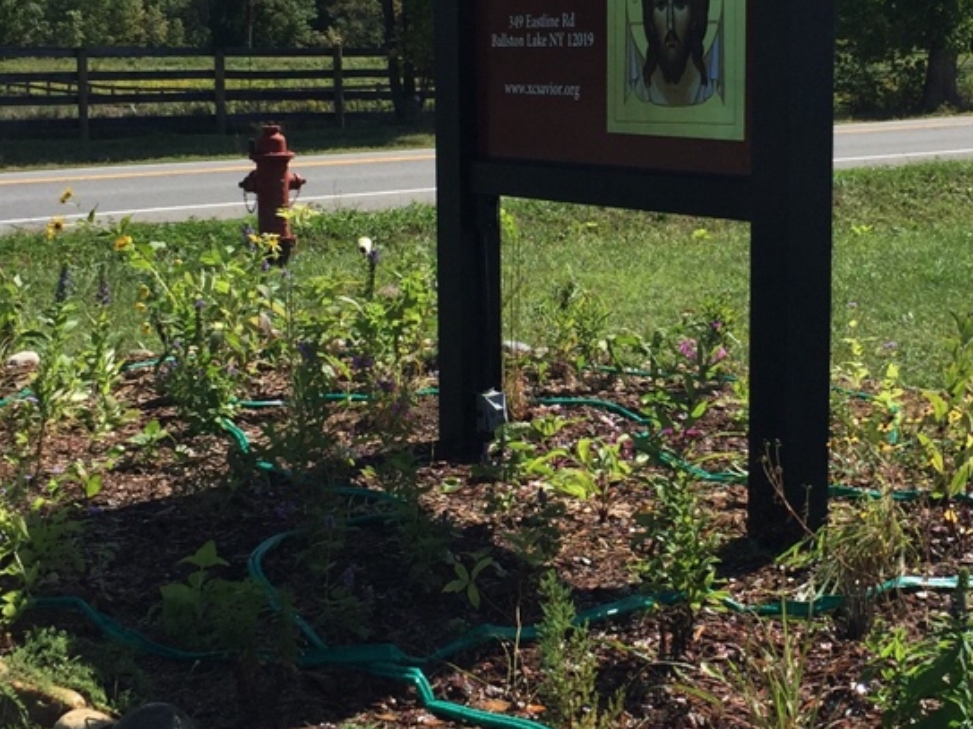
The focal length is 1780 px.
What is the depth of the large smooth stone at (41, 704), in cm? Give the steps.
Edge pixels: (1, 678), (89, 707)
True size ≈ 22.4 cm
Apparent size = sqrt((89 - 1)^2 + (707 - 678)^2) = 93 px
Depth = focal length * true size / apparent size = 1780 * 22.4 / 93 = 428.7 cm
